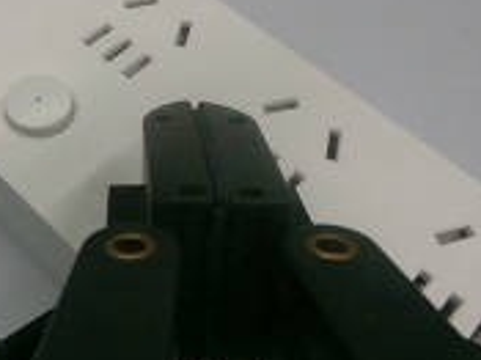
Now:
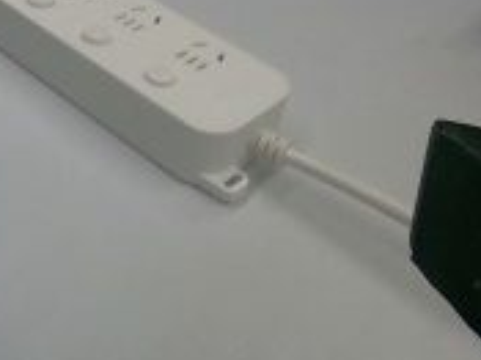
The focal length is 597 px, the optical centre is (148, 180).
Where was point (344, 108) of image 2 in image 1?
out of view
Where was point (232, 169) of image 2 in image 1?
out of view
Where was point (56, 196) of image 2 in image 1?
out of view
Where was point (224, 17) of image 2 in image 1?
[423, 15]
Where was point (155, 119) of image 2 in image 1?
out of view
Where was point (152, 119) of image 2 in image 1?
out of view
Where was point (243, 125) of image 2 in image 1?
out of view
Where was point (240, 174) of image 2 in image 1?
out of view
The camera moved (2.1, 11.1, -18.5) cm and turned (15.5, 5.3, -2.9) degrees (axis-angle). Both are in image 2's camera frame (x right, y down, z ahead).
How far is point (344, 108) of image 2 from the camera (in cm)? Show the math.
Match in image 1: out of view, so can't triangulate
Depth by eye ≈ 32.8 cm
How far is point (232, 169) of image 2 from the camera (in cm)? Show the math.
Match in image 1: out of view, so can't triangulate
Depth by eye ≈ 26.5 cm
